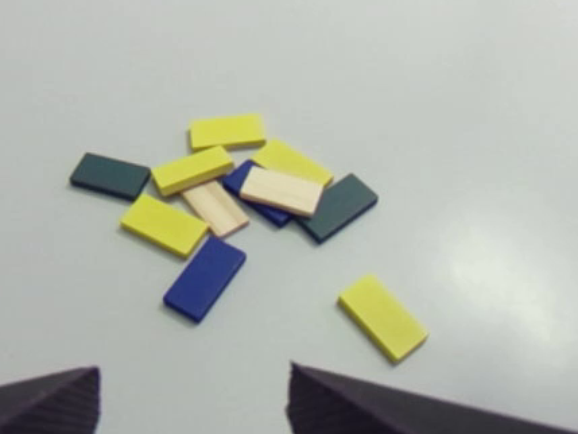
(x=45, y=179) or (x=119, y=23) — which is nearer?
(x=45, y=179)

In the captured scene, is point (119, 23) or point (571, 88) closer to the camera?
point (571, 88)

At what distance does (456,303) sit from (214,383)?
0.121 m

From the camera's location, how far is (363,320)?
0.280 metres

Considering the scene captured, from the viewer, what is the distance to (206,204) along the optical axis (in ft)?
1.038

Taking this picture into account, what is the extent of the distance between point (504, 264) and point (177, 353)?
0.558ft

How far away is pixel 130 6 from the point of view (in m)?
0.429

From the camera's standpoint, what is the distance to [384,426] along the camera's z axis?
0.086 metres

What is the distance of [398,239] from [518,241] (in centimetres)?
6.7

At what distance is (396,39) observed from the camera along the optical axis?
0.408 meters

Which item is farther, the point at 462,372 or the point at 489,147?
the point at 489,147

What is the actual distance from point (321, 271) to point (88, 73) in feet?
0.687

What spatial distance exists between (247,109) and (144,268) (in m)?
0.121

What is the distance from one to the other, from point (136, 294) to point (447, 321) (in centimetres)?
15.1

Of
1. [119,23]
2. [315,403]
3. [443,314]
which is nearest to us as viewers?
[315,403]

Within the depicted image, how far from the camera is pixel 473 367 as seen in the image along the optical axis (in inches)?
10.66

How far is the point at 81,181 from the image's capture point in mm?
323

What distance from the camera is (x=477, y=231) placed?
31.6cm

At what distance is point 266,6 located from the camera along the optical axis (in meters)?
0.429

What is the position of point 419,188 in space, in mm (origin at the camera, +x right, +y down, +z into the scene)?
(72, -16, 331)

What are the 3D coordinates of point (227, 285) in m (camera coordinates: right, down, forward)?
(-0.029, 0.032, 0.291)

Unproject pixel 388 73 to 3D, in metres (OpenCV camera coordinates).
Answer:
(0.066, -0.092, 0.386)

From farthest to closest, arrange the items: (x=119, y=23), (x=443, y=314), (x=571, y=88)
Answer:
(x=119, y=23) → (x=571, y=88) → (x=443, y=314)
